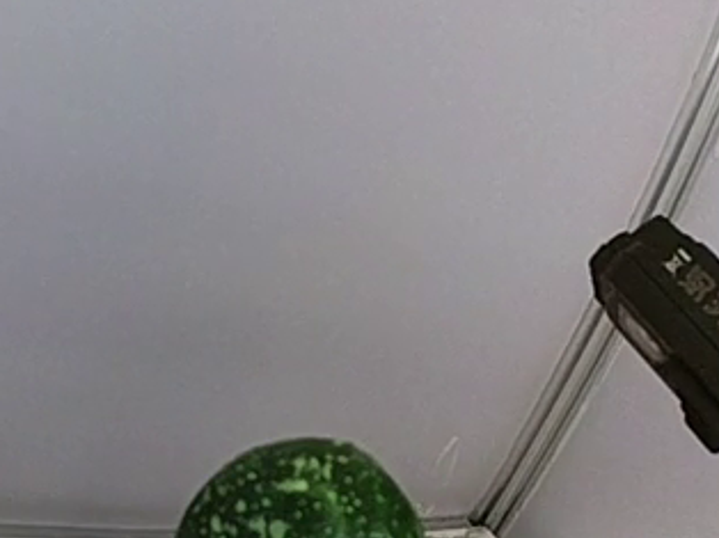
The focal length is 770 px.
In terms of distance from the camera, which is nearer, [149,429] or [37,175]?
[37,175]

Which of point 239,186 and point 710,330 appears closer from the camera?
point 710,330

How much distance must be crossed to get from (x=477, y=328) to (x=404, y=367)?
2.98 inches

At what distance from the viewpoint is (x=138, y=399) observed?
55.2 cm

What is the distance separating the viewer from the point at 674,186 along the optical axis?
27.07 inches

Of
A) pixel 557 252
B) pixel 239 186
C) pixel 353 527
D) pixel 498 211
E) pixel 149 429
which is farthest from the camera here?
pixel 557 252

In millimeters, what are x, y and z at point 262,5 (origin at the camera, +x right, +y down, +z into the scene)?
(-59, -164, 460)

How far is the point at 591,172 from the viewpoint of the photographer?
65.9 centimetres

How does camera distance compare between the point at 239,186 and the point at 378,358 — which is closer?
the point at 239,186

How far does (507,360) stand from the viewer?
0.720 metres

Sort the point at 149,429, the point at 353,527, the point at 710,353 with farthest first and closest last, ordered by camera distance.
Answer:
the point at 149,429 > the point at 710,353 > the point at 353,527

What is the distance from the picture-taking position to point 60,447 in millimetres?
538

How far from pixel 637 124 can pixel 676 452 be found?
29.9cm

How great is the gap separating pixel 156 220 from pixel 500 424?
0.427 metres

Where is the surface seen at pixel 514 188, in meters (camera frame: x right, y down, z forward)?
(0.127, -0.065, 0.625)

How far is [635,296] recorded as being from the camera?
165mm

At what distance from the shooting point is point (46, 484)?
0.547 metres

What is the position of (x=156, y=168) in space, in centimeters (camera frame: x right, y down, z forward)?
(-12.9, -6.4, 47.8)

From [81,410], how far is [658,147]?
1.811 ft

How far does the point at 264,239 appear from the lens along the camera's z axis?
53.9cm

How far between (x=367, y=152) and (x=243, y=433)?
9.74 inches

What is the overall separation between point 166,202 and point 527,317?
14.33 inches

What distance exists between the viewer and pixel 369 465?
0.291 ft
